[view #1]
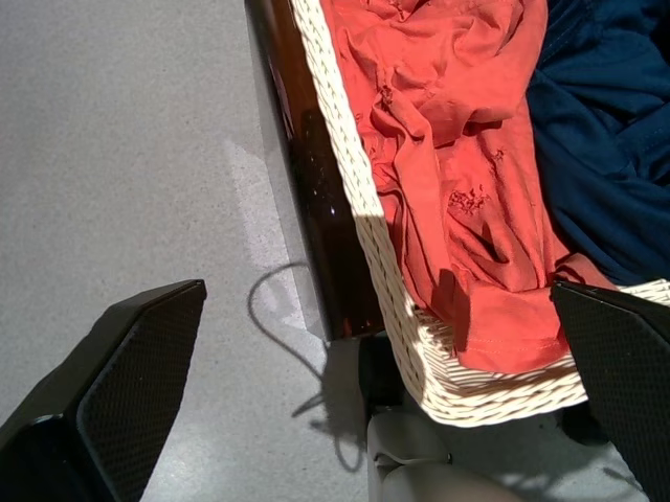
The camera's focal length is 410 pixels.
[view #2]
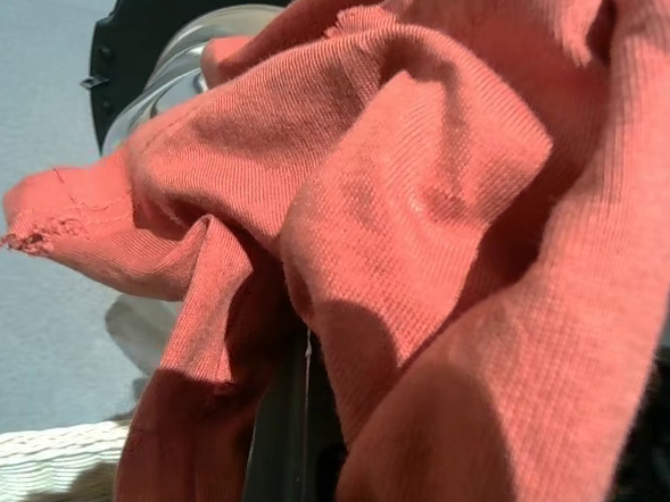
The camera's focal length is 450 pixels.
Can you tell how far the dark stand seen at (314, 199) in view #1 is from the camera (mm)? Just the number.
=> 284
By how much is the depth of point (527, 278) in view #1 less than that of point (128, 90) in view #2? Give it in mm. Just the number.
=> 117
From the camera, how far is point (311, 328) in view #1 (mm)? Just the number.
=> 631
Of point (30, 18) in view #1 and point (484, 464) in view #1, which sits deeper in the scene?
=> point (30, 18) in view #1
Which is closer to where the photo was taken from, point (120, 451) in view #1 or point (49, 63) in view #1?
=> point (120, 451) in view #1
